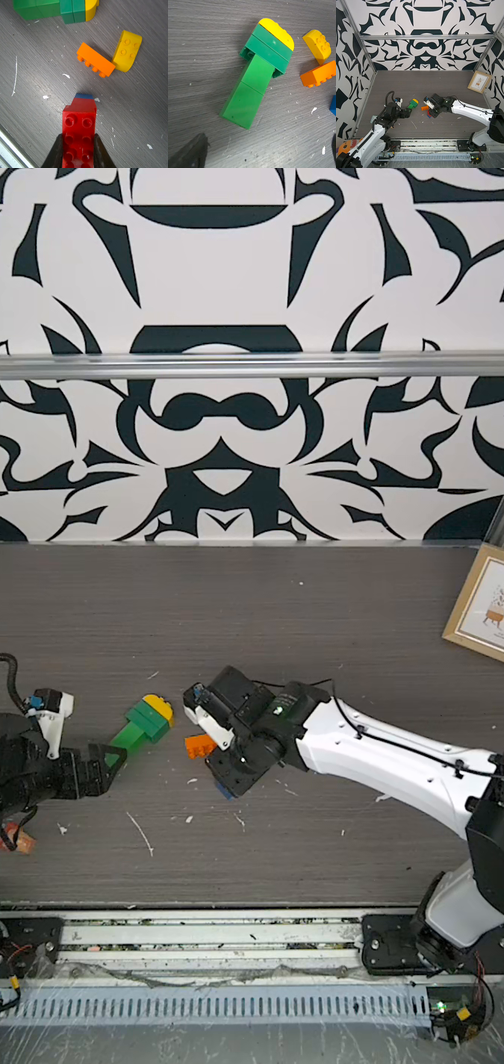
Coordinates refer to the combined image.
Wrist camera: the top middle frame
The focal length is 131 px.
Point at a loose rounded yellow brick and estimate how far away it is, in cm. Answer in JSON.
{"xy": [318, 46], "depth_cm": 24.0}
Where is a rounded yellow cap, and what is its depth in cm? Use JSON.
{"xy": [276, 34], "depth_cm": 18.4}
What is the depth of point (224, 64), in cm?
17.3
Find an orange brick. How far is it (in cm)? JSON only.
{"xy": [318, 74], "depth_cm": 20.4}
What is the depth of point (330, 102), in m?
0.244
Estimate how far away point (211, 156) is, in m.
0.141
